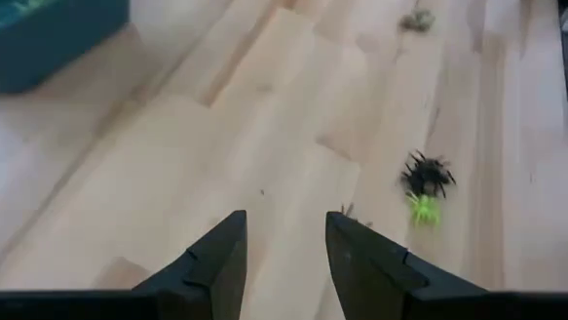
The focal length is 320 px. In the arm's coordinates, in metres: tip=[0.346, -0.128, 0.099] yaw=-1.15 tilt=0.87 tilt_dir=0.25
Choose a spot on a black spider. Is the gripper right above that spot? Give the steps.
Black spider: pixel (429, 174)
Where the gripper would land: (242, 277)
Offset right in the picture ≈ 0.149 m
Offset up in the picture ≈ 0.083 m
Picture right, in the arm's axes = (cos(yaw), sin(yaw)) = (cos(-1.15), sin(-1.15)) = (0.408, -0.913)
Picture up, in the arm's axes = (-sin(yaw), cos(yaw)) = (0.913, 0.408)
Move = offset right * picture right + offset up * picture up = 0.149 * (0.408, -0.913) + 0.083 * (0.913, 0.408) = (0.137, -0.102) m
Target = tip + move = (0.346, -0.128) + (0.137, -0.102) = (0.483, -0.230) m
Distance to move = sqrt(0.137^2 + (-0.102)^2) = 0.171 m
Lined up (within 0.02 m)? 0.171 >= 0.02, so no
